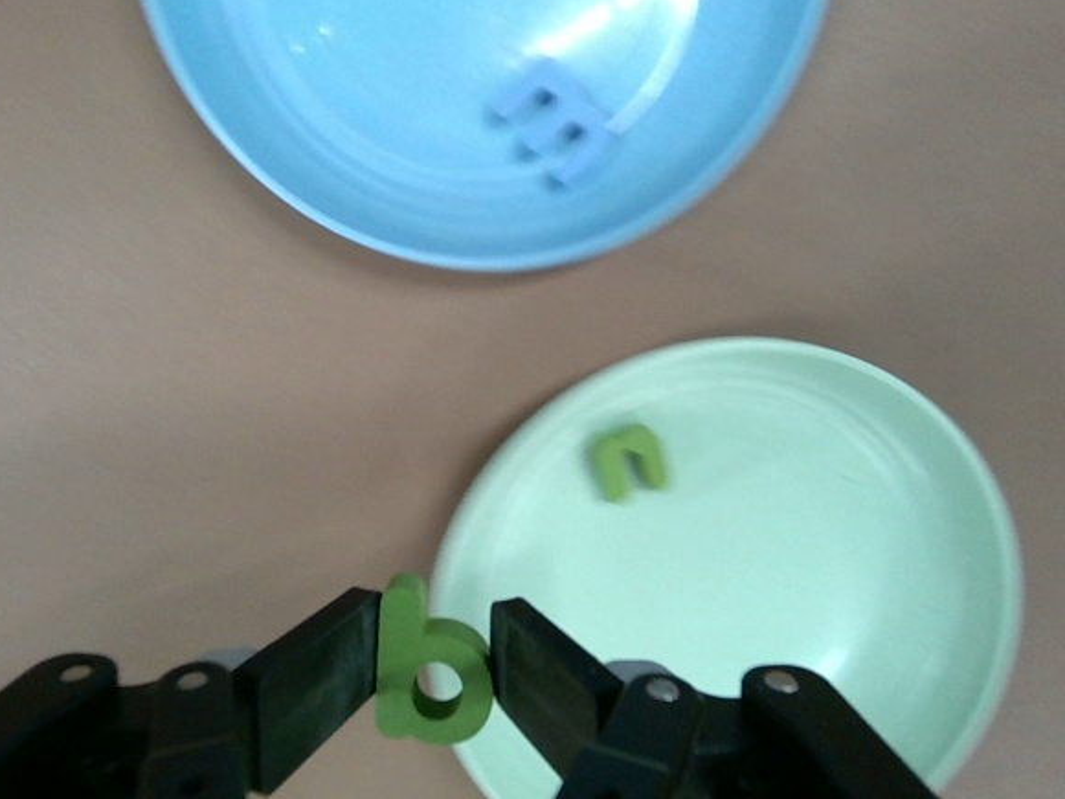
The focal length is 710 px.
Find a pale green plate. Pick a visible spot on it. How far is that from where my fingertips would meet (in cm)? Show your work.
Where the fingertips would meet: pixel (438, 635), depth ≈ 16.4 cm
Pale green plate: pixel (830, 533), depth ≈ 25.8 cm
Forward = object depth - fingertip depth = 25.8 - 16.4 = 9.4 cm
Right of the fingertips ≈ 13.7 cm
Down from the fingertips ≈ -0.1 cm
Straight-line distance = √(forward² + right² + down²) = √(9.4² + 13.7² + (-0.1)²) = 16.6 cm
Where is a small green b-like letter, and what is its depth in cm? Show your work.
Location: (414, 641)
Edges: (377, 658), (487, 658)
Apparent span = 487 - 377 = 110 px
Physical span ≈ 2.2 cm
Depth = focal length · physical span / apparent span = 710 · 2.2 / 110 = 14.2 cm
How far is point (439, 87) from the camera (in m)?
0.226
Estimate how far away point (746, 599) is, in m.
0.261
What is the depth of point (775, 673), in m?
0.108
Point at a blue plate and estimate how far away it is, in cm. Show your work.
Location: (474, 92)
Edges: (186, 94), (786, 94)
Apparent span = 786 - 186 = 600 px
Physical span ≈ 18.0 cm
Depth = focal length · physical span / apparent span = 710 · 18.0 / 600 = 21.3 cm
